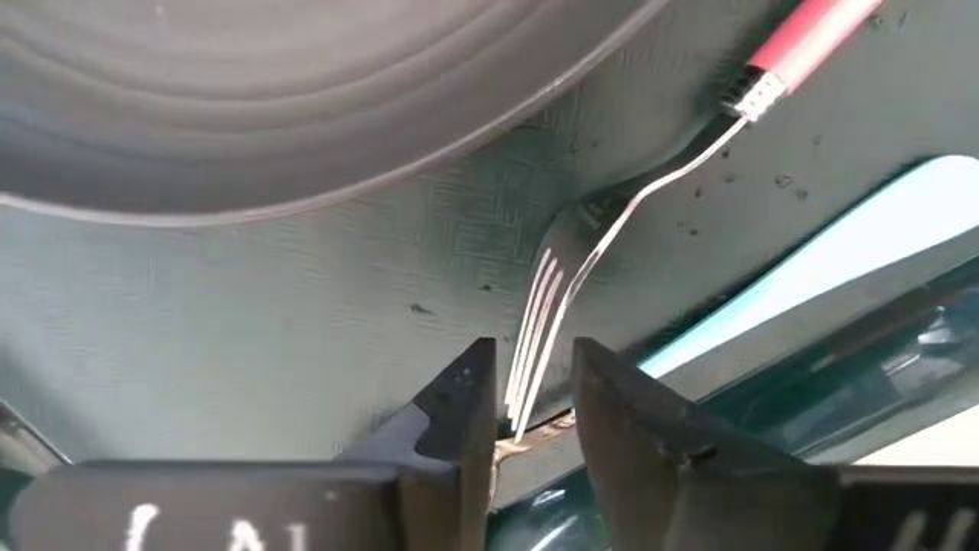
### Which gripper side, left or right, should face the fork seen at x=820, y=23 for a sideways push, as the camera sees it?
a: right b: left
a

### Someone directly in front of the camera, looking back at it, wants to face the fork seen at x=820, y=23. Should they turn left or right?
a: right b: left
b

